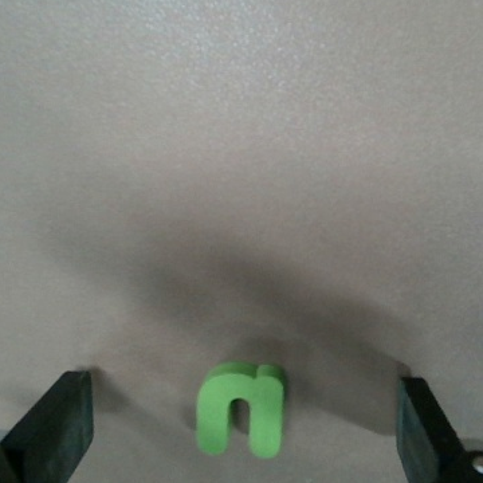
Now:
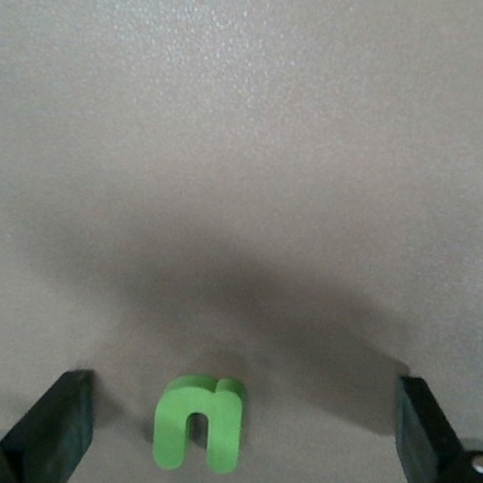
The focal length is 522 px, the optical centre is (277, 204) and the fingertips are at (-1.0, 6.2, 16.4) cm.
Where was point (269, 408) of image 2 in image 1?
[309, 393]
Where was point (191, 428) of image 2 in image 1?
[232, 414]
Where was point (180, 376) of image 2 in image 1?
[220, 363]
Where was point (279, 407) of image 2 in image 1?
[320, 391]
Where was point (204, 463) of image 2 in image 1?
[247, 448]
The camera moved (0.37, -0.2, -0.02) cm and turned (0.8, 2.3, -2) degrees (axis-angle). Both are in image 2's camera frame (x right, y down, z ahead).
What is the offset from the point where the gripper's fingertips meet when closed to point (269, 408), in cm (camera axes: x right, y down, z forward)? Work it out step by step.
In image 1: (309, 393)
Lens distortion: small, but the parallax is too slight for a reliable depth
Depth ≈ 14.7 cm
Right of the camera = (x - centre x) × depth / focal length = (269 - 277) × 14.7 / 522 = -0.2 cm
Down from the camera = (y - centre y) × depth / focal length = (408 - 204) × 14.7 / 522 = 5.7 cm
Offset = (right, down, depth) - fingertips = (-0.2, 5.7, 14.7) - (-1.0, 6.2, 16.4) = (0.8, -0.5, -1.7) cm
If I closed now, would that point be between the fingertips? yes
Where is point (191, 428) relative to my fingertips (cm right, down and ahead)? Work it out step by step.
In image 1: (232, 414)
Lens distortion: small, but the parallax is too slight for a reliable depth
Depth ≈ 14.7 cm
Right of the camera = (x - centre x) × depth / focal length = (191 - 277) × 14.7 / 522 = -2.4 cm
Down from the camera = (y - centre y) × depth / focal length = (428 - 204) × 14.7 / 522 = 6.3 cm
Offset = (right, down, depth) - fingertips = (-2.4, 6.3, 14.7) - (-1.0, 6.2, 16.4) = (-1.4, 0.1, -1.7) cm
If I closed now, would that point be between the fingertips? yes
